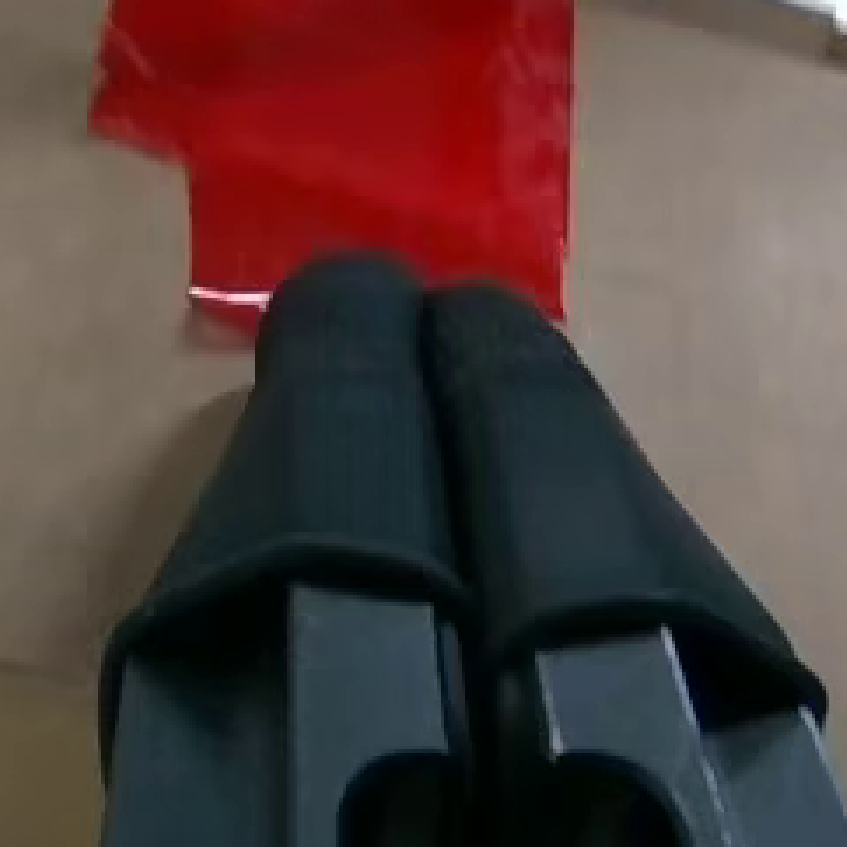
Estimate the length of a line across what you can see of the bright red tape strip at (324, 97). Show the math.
Physical span ≈ 4.7 cm
Edges: (100, 90), (572, 106)
Apparent span = √((572 - 100)² + (106 - 90)²) = 472 px
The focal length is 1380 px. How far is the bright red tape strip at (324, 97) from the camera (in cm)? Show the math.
Distance from the camera = focal length × physical span / apparent span = 1380 × 4.7 / 472 = 13.7 cm
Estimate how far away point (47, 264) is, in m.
0.110
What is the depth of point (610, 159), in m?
0.135
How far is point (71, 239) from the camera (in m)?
0.112
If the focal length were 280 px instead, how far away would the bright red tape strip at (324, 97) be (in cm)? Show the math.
Distance from the camera = focal length × physical span / apparent span = 280 × 4.7 / 472 = 2.8 cm
